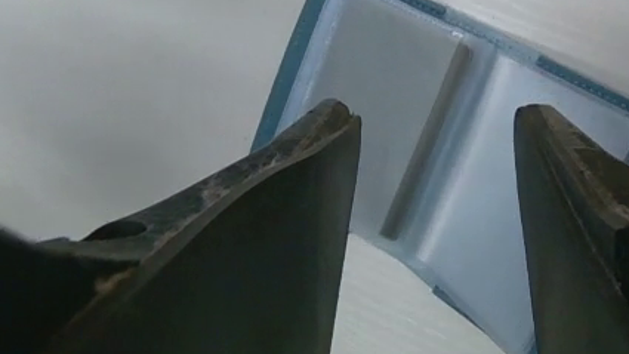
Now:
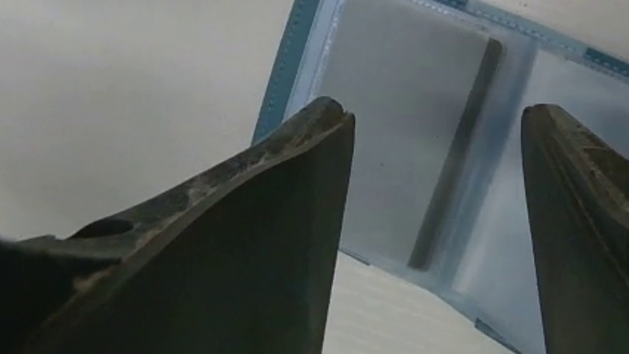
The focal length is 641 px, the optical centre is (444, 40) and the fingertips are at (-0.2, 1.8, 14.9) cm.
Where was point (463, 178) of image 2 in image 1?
[432, 161]
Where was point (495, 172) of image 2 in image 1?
[458, 157]
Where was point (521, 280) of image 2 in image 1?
[477, 255]
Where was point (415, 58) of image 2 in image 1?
[398, 57]
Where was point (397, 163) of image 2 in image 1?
[374, 144]
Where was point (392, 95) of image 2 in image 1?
[378, 87]
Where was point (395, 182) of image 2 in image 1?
[371, 160]
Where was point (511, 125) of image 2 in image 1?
[474, 118]
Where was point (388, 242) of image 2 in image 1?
[365, 212]
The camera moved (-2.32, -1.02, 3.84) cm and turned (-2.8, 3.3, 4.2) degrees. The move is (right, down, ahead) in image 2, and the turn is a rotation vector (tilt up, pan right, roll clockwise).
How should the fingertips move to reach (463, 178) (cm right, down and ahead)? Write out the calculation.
Same point in image 1: (432, 161)
Lens distortion: small
Corrected for the turn = (432, 161) rotated by (2.8, -3.3, -4.2) degrees = (403, 131)
Shift in x = 403 - 463 = -60 px
Pixels from centre = 403 - 444 = -41 px
Depth = (focal length * move right - pixels from centre * move ahead) / shift = (641 * (-2.32) - (-41) * 3.84) / (-60) = (-1487.12 - (-157.44)) / (-60) = -1329.68 / (-60) = 22.2 cm
Right of the camera = (x - centre x) * depth / focal length = (463 - 444) * 22.2 / 641 = 0.7 cm
Down from the camera = (y - centre y) * depth / focal length = (178 - 40) * 22.2 / 641 = 4.8 cm
From the fingertips = (right, down, depth) - fingertips = (0.7, 4.8, 22.2) - (-0.2, 1.8, 14.9) = (0.9, 3.0, 7.3) cm
Would closing now pinch that exact spot? no
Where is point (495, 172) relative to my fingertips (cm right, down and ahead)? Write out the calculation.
Same point in image 1: (458, 157)
Lens distortion: small
Corrected for the turn = (458, 157) rotated by (2.8, -3.3, -4.2) degrees = (428, 125)
Shift in x = 428 - 495 = -67 px
Pixels from centre = 428 - 444 = -16 px
Depth = (focal length * move right - pixels from centre * move ahead) / shift = (641 * (-2.32) - (-16) * 3.84) / (-67) = (-1487.12 - (-61.44)) / (-67) = -1425.68 / (-67) = 21.3 cm
Right of the camera = (x - centre x) * depth / focal length = (495 - 444) * 21.3 / 641 = 1.7 cm
Down from the camera = (y - centre y) * depth / focal length = (172 - 40) * 21.3 / 641 = 4.4 cm
From the fingertips = (right, down, depth) - fingertips = (1.7, 4.4, 21.3) - (-0.2, 1.8, 14.9) = (1.9, 2.6, 6.4) cm
Would closing now pinch that exact spot? no
